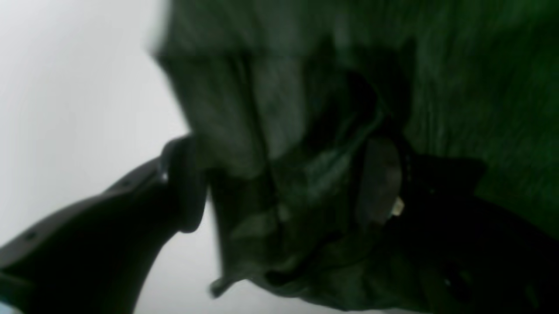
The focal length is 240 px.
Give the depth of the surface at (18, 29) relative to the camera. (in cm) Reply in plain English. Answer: About 12.9 centimeters from the camera.
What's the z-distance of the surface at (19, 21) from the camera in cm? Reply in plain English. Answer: That's 12.8 centimeters.
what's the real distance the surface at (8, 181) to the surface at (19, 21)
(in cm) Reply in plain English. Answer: Close to 12.3 centimeters.
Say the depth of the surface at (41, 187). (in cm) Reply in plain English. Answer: It's about 17.6 centimeters away.
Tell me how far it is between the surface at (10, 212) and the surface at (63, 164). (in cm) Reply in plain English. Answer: It comes to 8.2 centimeters.
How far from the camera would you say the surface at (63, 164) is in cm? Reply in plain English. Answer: Looks like 16.6 centimeters.
